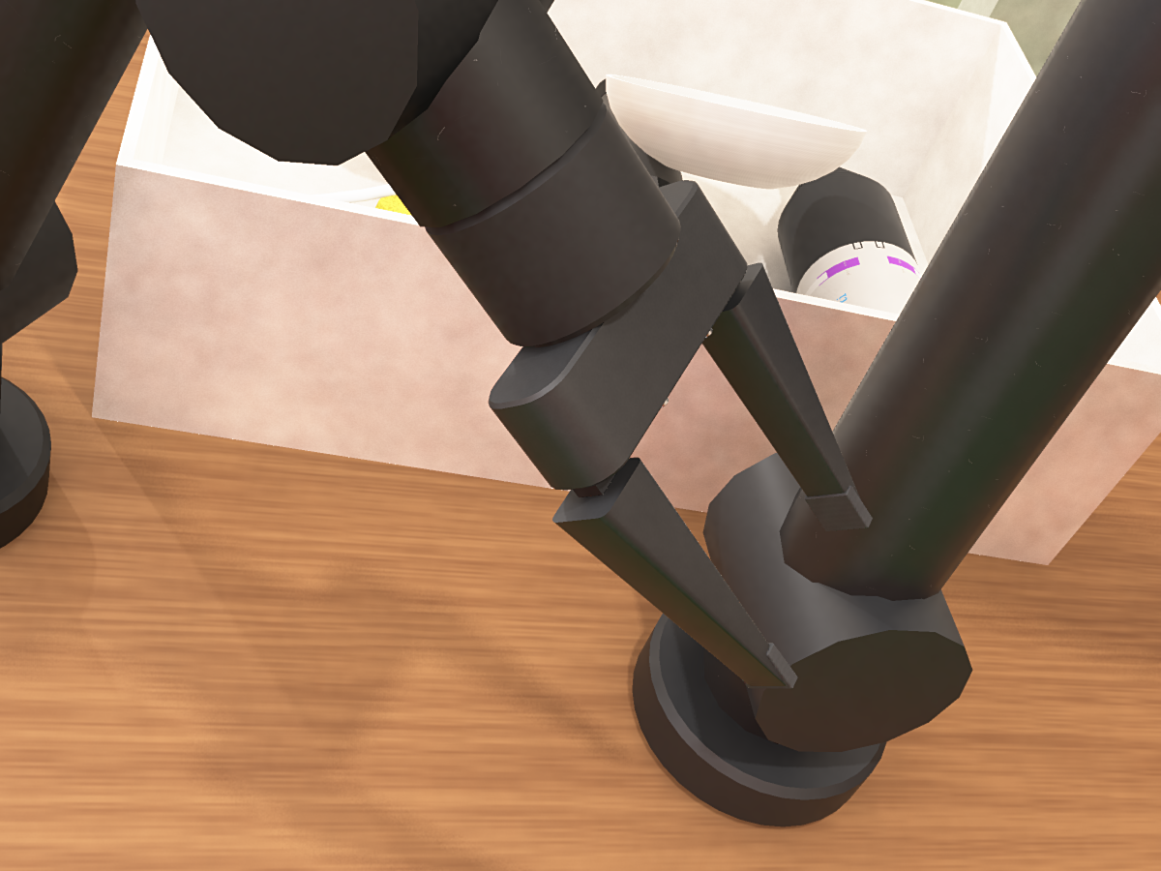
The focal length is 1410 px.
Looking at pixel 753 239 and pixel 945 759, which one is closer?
pixel 945 759

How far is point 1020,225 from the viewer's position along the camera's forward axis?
504 mm

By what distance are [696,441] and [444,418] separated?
5.74 inches

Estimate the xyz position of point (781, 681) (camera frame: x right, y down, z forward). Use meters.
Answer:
(0.067, 0.082, 0.472)

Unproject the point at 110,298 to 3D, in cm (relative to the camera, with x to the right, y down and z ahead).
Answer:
(-23.5, -6.9, 70.8)

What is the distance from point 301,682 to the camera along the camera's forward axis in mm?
691

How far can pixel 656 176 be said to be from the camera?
0.927 meters

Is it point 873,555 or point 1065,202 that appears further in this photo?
point 873,555

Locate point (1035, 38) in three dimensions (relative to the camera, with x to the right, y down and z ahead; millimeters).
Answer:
(639, -557, 1983)

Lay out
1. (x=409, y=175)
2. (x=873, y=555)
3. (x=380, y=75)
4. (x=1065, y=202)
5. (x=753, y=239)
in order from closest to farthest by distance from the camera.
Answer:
(x=380, y=75)
(x=409, y=175)
(x=1065, y=202)
(x=873, y=555)
(x=753, y=239)

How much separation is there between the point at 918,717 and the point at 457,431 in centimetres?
29.4

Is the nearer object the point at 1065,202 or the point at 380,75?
the point at 380,75

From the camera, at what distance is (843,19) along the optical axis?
1068 mm

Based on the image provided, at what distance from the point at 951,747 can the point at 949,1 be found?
314.7 centimetres

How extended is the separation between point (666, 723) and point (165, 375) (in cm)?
31.9

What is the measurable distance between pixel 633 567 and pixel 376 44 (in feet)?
0.578

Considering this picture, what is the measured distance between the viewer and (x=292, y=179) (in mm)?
958

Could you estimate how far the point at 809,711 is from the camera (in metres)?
0.657

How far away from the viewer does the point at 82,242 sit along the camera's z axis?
85.8cm

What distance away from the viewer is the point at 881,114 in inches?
44.56

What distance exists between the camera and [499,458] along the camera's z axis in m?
0.813

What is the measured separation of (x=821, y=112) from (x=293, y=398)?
55.4 centimetres

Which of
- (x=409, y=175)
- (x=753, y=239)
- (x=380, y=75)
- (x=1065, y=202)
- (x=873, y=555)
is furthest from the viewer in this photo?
(x=753, y=239)
